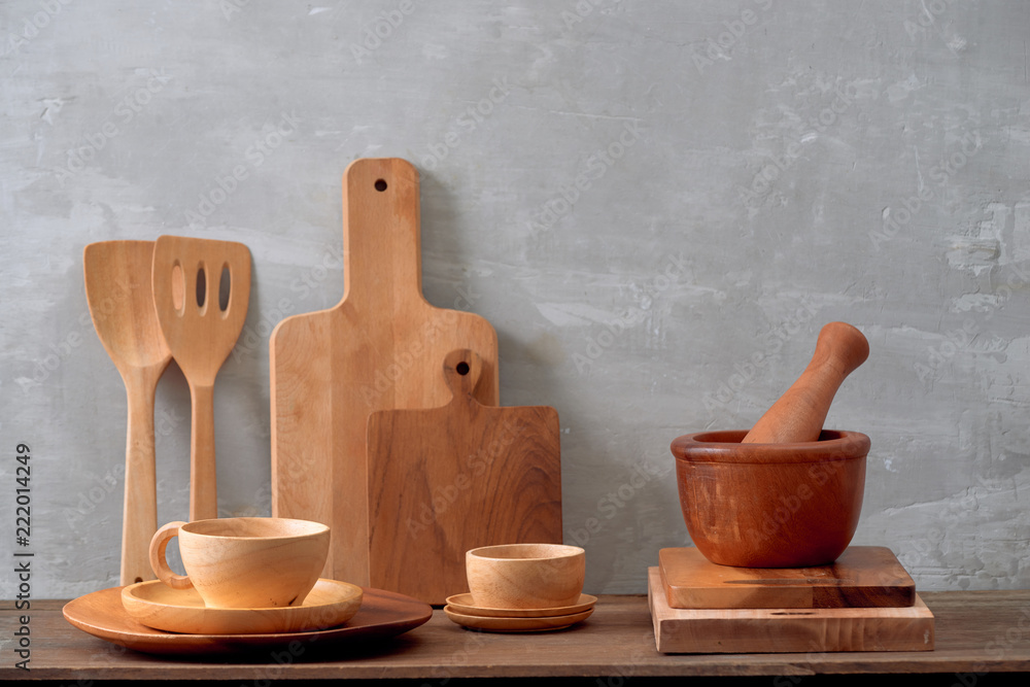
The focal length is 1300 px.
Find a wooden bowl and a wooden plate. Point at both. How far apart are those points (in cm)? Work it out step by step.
Wooden bowl: at (771, 497), depth ≈ 92.9 cm
Wooden plate: at (150, 640), depth ≈ 88.6 cm
Gap across the image ≈ 44.1 cm
Depth gap = 92.9 - 88.6 = 4.3 cm
Straight-line distance = √(gap across the image² + depth gap²) = √(44.1² + 4.3²) = 44.3 cm
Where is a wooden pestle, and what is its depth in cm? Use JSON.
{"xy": [813, 388], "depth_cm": 99.0}
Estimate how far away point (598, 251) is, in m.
1.159
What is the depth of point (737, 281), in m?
1.156
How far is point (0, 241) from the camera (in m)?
1.163
